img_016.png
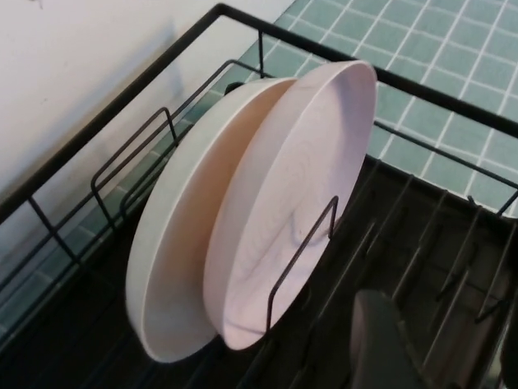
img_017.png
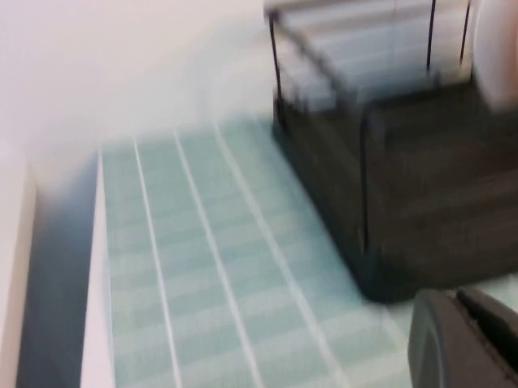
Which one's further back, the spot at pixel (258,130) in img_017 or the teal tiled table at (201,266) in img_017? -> The spot at pixel (258,130) in img_017
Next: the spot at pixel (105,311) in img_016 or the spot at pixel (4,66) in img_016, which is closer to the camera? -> The spot at pixel (4,66) in img_016
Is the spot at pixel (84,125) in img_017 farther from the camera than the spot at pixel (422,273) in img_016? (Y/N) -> Y
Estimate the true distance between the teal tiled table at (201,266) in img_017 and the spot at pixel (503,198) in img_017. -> Approximately 244 mm
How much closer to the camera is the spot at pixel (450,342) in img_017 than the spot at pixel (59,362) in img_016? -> 289 mm
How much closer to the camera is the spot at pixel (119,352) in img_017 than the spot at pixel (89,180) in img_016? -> 66 mm
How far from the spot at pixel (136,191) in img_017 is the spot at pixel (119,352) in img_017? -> Approximately 210 mm
